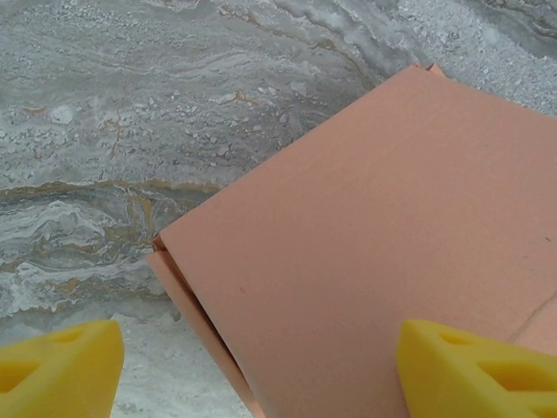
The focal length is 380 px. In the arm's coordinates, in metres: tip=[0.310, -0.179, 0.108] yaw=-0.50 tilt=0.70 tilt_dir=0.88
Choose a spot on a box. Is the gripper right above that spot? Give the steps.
Box: at (413, 207)
Spot straight below the gripper: (247, 332)
Error right in the image ~ 0.057 m
Error up in the image ~ 0.039 m
Image right, in the arm's axes = (cos(yaw), sin(yaw)) = (cos(-0.50), sin(-0.50)) = (0.878, -0.479)
Image up, in the arm's axes = (-sin(yaw), cos(yaw)) = (0.479, 0.878)
Move = error right * image right + error up * image up = 0.057 * (0.878, -0.479) + 0.039 * (0.479, 0.878) = (0.069, 0.007) m
Goal = tip + move = (0.310, -0.179) + (0.069, 0.007) = (0.379, -0.172) m
Distance to move = sqrt(0.069**2 + 0.007**2) = 0.069 m
Lined up (within 0.02 m)? 0.069 >= 0.02, so no
